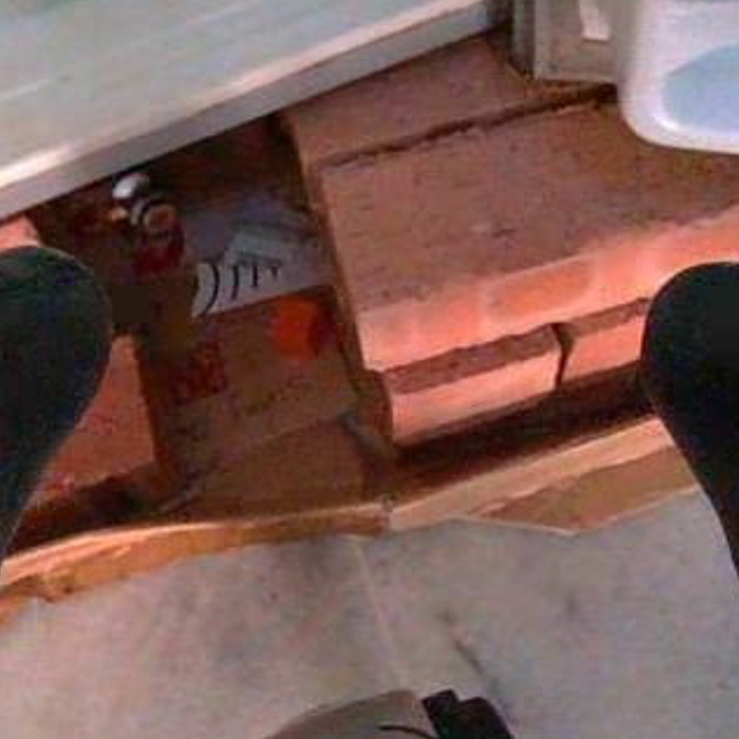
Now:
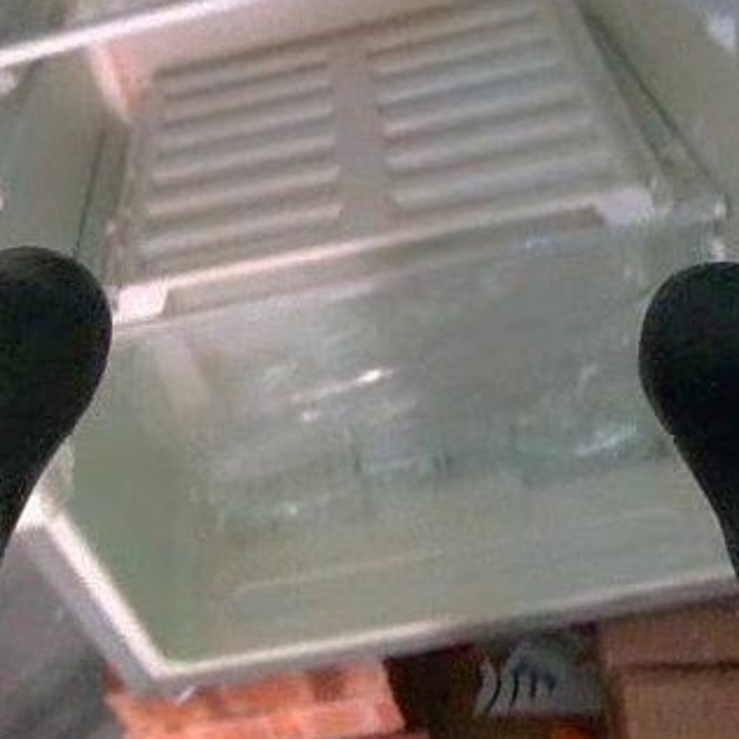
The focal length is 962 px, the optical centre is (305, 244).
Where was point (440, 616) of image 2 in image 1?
[84, 133]
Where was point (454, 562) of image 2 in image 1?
[95, 76]
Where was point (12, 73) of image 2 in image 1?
out of view
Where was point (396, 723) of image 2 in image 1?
hidden
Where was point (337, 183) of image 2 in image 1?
out of view
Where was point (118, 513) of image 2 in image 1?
out of view
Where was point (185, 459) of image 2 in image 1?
out of view
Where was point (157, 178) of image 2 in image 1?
out of view
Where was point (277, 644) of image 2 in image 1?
out of view
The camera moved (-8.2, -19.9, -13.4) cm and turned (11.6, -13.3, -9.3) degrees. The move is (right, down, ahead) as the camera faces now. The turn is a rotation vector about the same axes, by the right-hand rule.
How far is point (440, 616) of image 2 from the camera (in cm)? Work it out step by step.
In image 1: (84, 133)
Lens distortion: small
With the camera's turn undone = (84, 133) rotated by (-11.6, 13.3, 9.3) degrees = (316, 313)
Parallax in y = 313 − 616 = -303 px
Pixels from centre = 313 − 244 = 69 px
Depth = (focal length × move down − pixels from centre × move ahead) ÷ parallax = (962 × (-19.9) − 69 × (-13.4)) ÷ (-303) = (-19143.8 − (-924.6)) ÷ (-303) = -18219.2 ÷ (-303) = 60.1 cm
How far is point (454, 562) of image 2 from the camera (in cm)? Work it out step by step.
In image 1: (95, 76)
Lens distortion: small
With the camera's turn undone = (95, 76) rotated by (-11.6, 13.3, 9.3) degrees = (336, 261)
Parallax in y = 261 − 562 = -301 px
Pixels from centre = 261 − 244 = 17 px
Depth = (focal length × move down − pixels from centre × move ahead) ÷ parallax = (962 × (-19.9) − 17 × (-13.4)) ÷ (-301) = (-19143.8 − (-227.8)) ÷ (-301) = -18916 ÷ (-301) = 62.8 cm
